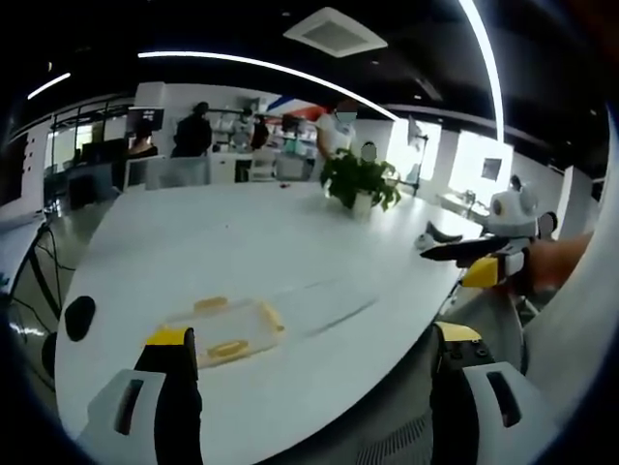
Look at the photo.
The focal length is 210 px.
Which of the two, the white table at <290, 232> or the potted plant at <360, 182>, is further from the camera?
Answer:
The potted plant
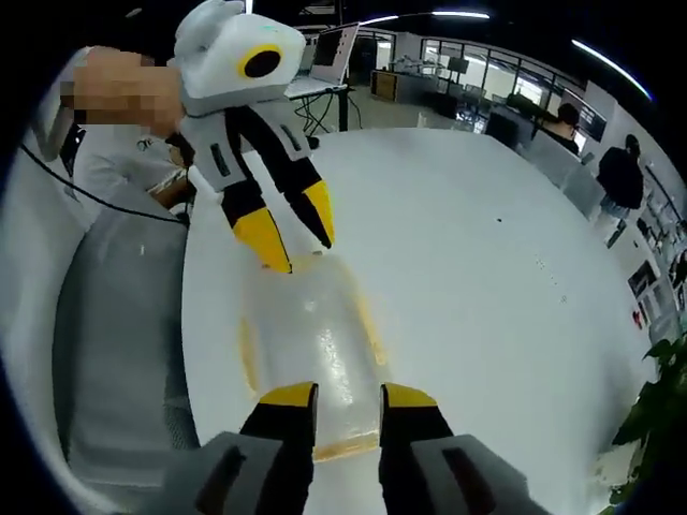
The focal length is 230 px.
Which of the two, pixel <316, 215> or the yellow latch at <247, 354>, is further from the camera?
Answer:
The yellow latch at <247, 354>
